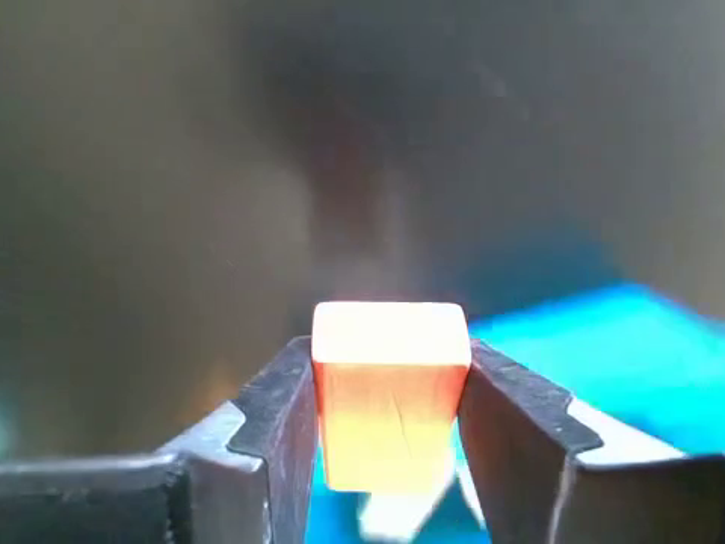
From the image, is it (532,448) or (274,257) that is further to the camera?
(274,257)

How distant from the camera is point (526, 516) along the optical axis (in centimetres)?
7.2

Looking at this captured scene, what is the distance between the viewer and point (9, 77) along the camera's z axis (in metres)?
0.163

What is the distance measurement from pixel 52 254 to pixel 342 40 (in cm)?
14.2

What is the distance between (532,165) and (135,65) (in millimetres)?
153

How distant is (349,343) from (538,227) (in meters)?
0.144

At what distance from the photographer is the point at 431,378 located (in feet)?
0.307

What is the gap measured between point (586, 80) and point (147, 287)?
193mm

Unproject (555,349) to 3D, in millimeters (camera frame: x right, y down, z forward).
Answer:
(78, 32, 203)

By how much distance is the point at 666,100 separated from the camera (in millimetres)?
192

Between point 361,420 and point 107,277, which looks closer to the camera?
point 361,420

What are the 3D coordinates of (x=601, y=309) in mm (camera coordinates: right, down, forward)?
(106, 16, 221)

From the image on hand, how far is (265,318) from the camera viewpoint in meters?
0.217

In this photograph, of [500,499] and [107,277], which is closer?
[500,499]

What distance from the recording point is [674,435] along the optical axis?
0.187 m

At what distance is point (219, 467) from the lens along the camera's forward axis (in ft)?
0.143

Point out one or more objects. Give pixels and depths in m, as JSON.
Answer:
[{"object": "small red block", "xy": [390, 384], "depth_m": 0.095}]

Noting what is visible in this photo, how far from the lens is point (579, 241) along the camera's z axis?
0.712 feet
